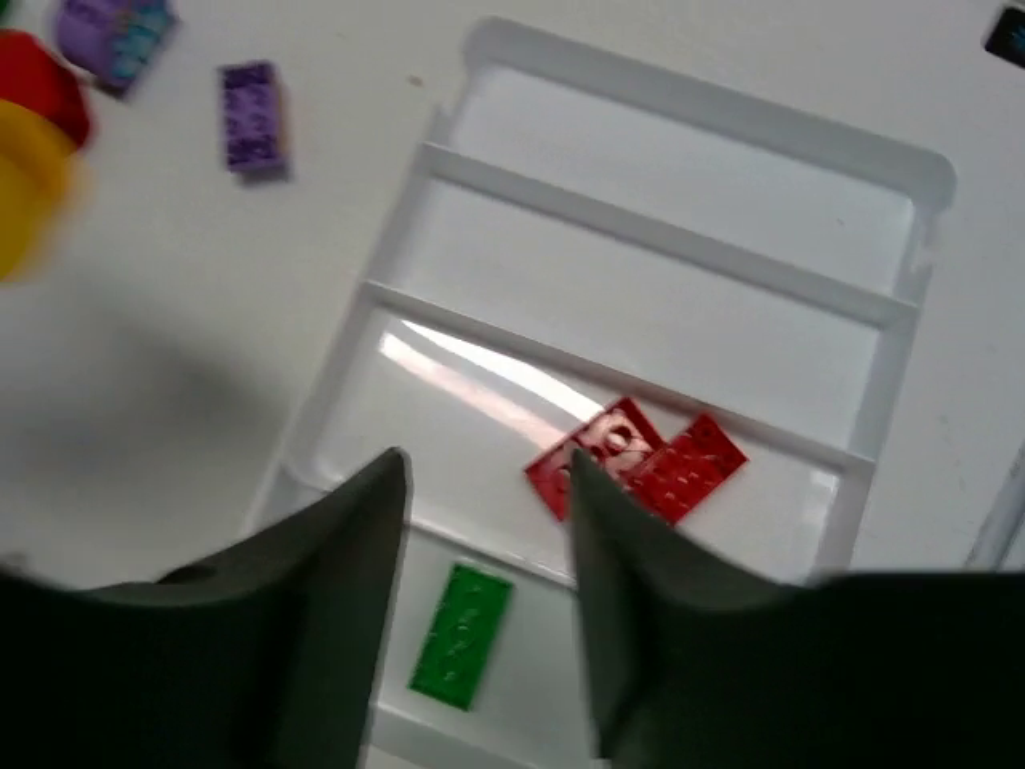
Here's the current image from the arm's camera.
Tell me how long the green brick at (x=468, y=616) is, end to end. Roughly is fine.

6 centimetres

Tell me the width of the purple brick at (x=250, y=92) in the real world. Roughly is fine.

3 centimetres

How wide is the green brick at (x=468, y=616) from the gripper's point of view? Roughly is fine.

3 centimetres

Judging from the image, how far is the green brick at (x=468, y=616) from the white tray at (x=614, y=228)? Roughly is fine.

22 centimetres

